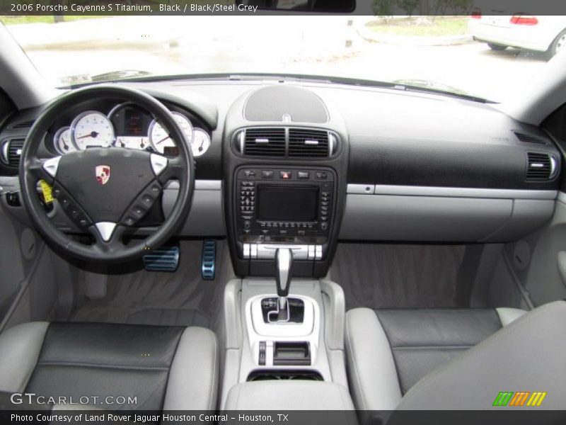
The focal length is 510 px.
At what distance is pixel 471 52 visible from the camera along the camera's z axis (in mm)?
3189

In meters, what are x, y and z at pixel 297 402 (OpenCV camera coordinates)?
(0.05, 0.62, 1.68)

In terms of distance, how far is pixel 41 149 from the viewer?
6.95 feet

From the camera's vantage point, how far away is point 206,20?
2844 mm

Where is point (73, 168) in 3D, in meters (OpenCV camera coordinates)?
(-0.72, -0.15, 1.76)

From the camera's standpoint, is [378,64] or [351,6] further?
[378,64]

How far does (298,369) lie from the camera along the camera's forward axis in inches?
83.6

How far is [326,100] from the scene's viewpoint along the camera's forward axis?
8.16 ft

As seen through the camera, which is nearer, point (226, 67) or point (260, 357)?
point (260, 357)

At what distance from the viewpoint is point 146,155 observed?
5.85ft

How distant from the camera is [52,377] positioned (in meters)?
1.90

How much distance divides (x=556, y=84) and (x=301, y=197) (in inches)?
51.0

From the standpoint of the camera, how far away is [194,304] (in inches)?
122

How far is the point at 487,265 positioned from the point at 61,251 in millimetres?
2455

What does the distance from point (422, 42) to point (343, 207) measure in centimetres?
163

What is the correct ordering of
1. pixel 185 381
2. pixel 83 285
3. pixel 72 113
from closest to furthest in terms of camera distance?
pixel 185 381 → pixel 72 113 → pixel 83 285

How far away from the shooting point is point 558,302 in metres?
1.05

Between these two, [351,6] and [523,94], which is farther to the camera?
[523,94]

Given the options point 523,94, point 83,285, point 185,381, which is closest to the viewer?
point 185,381

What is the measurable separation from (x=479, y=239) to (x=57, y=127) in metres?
2.20

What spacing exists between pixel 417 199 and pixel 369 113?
1.62ft

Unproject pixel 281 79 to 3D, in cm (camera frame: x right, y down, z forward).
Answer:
(-1, -75, 288)

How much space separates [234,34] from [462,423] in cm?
259
